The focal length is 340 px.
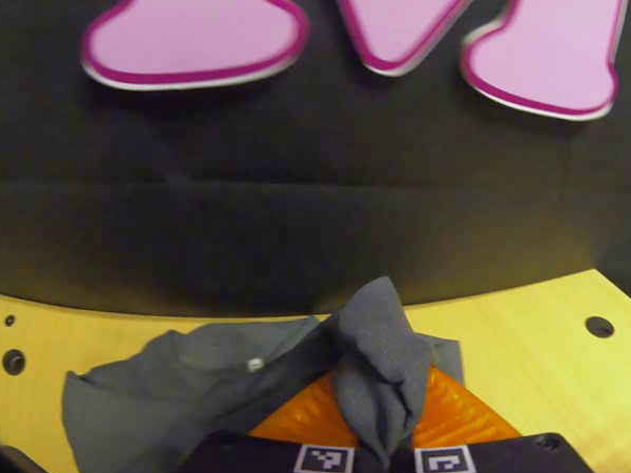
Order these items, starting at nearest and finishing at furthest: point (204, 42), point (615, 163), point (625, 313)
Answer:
point (204, 42) → point (615, 163) → point (625, 313)

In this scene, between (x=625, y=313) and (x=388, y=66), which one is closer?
(x=388, y=66)

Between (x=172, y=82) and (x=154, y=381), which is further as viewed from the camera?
(x=154, y=381)

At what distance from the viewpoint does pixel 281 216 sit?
9.15 inches

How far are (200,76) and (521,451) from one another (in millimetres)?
210

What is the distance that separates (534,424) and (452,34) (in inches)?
16.28

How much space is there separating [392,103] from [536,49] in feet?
0.334

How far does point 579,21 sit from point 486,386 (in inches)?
15.84

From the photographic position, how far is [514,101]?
6.74 inches

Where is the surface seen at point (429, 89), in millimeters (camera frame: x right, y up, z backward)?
(62, 96, -168)

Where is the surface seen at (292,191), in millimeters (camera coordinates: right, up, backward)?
(-15, 32, -216)

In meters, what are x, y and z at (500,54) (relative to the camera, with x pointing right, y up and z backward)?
(0.101, 0.119, -0.145)

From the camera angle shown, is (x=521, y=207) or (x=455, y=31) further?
(x=521, y=207)

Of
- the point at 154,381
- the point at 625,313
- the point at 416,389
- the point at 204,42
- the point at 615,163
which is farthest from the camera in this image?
the point at 625,313

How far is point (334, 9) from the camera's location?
0.424ft

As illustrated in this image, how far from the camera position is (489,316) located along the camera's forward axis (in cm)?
40.1

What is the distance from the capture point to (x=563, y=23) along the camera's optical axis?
0.124 metres

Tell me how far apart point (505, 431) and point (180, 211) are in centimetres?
22.4

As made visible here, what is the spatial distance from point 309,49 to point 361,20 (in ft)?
0.101

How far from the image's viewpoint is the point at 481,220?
268 mm

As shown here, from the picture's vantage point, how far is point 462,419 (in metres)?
0.084

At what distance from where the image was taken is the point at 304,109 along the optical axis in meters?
0.173

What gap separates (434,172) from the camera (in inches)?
8.59
